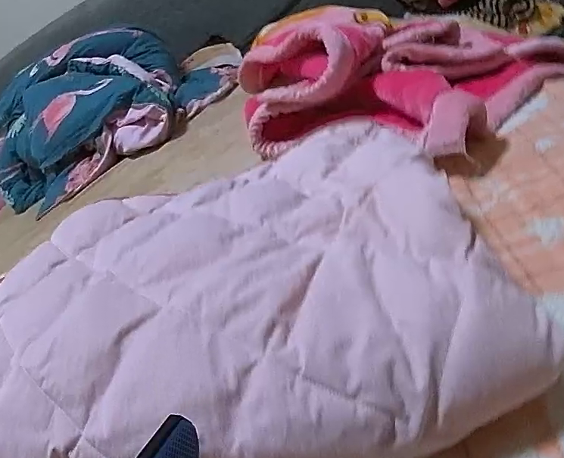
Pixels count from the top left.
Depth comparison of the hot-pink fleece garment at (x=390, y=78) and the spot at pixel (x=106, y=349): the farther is the hot-pink fleece garment at (x=390, y=78).
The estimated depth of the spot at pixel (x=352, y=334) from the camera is 17.7 centimetres.
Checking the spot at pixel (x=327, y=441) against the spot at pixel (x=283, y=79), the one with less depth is the spot at pixel (x=327, y=441).
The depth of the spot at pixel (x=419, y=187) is 22.3 centimetres.
